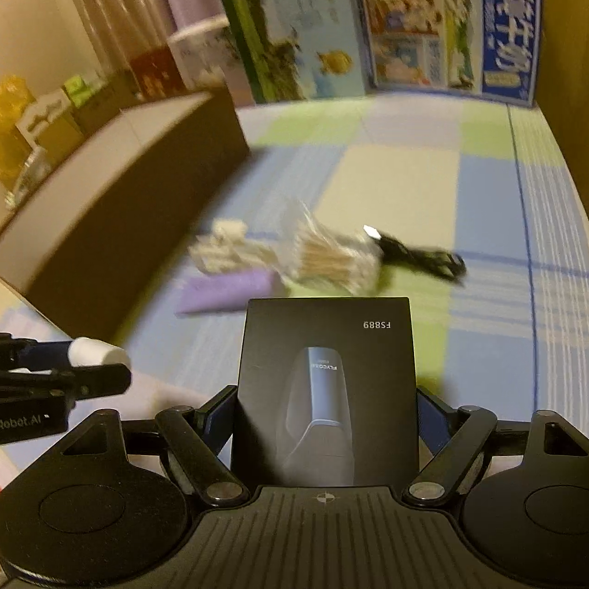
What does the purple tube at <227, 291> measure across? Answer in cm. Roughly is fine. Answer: 3
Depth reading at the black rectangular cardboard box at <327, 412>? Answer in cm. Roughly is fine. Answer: 12
